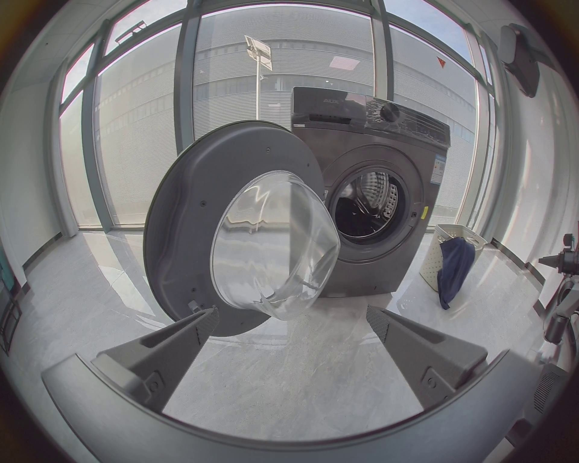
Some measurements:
Given the point at (392, 172) and the point at (269, 99), return the one closer to the camera. Tell me briefly.
Looks like the point at (392, 172).
What's the spatial distance between the point at (392, 172) and the point at (269, 99) (inches)? No need to be exact. Tell me briefly.
approx 41 in
Measure the straight-line distance from the point at (387, 231) to the point at (405, 177). Give it in inches. No need to be exact. Tell me briefly.
Best guess: 9 in.
Quick one: depth of the point at (405, 177) (inches)? No need to be exact. Answer in a sentence.
The point at (405, 177) sits about 18 in away.
So how far away from us is the point at (309, 111) in this picture (inches)? No need to be exact. Tell me briefly.
Approximately 14 in.
